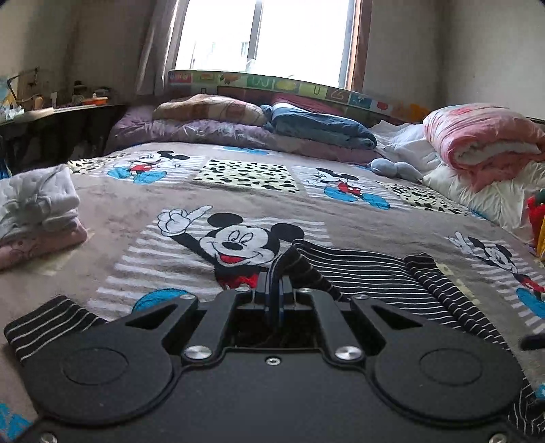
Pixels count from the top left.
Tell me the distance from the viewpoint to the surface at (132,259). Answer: 11.4 in.
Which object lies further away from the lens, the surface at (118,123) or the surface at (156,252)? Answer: The surface at (118,123).
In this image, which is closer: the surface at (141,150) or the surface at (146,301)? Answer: The surface at (146,301).
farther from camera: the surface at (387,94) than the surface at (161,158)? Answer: Yes.
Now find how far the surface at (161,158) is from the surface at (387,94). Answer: 62.8 in.
